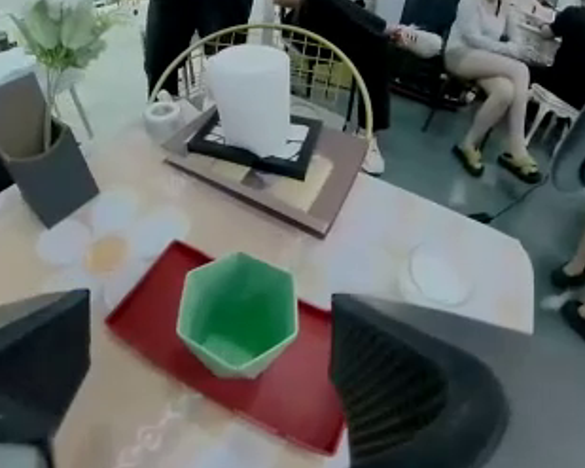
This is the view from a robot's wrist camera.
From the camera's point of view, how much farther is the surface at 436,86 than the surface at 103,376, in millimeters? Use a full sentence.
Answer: The surface at 436,86 is farther from the camera than the surface at 103,376 by 1632 millimetres.
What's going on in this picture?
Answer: A gripper's dark jaws hover over a flower-patterned table holding a green hexagonal cup on a red tray, a white roll on a dark stand and a vase of pale flowers, with people in the background.
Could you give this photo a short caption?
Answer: A gripper reaches toward a green cup on a red tray.
